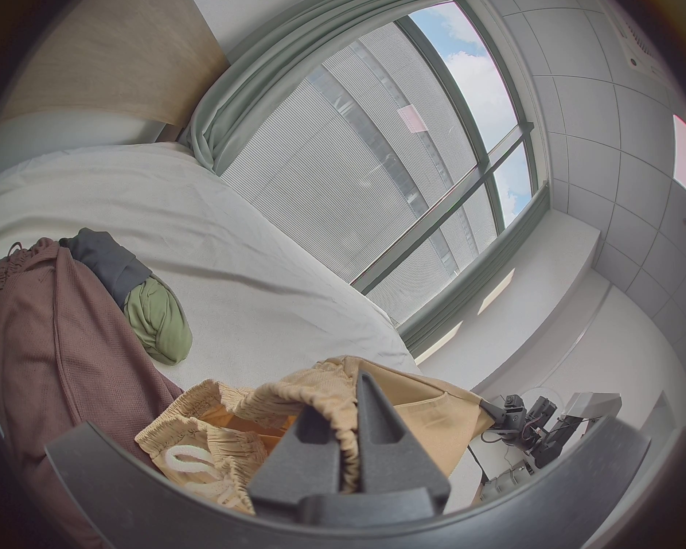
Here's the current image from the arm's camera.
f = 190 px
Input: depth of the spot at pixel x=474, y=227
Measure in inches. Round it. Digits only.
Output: 63
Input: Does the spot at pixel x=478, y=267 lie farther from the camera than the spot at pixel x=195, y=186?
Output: yes
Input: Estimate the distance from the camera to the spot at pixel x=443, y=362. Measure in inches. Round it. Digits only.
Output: 71
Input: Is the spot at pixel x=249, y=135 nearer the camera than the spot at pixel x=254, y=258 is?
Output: no
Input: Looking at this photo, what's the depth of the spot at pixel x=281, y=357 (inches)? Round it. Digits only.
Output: 15
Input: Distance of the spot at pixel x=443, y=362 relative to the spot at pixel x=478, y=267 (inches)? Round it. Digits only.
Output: 43
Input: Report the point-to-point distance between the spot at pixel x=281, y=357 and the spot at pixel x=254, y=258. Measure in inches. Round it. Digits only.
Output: 14
